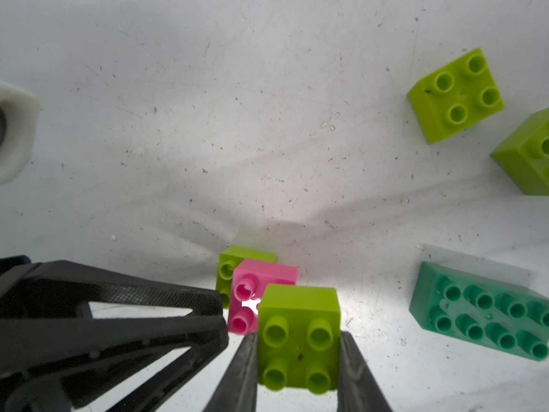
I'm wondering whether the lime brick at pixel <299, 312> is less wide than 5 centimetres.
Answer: Yes.
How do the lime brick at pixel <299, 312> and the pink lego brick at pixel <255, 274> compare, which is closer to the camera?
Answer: The lime brick.
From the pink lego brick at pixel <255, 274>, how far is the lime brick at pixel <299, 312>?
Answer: Approximately 3.7 centimetres.
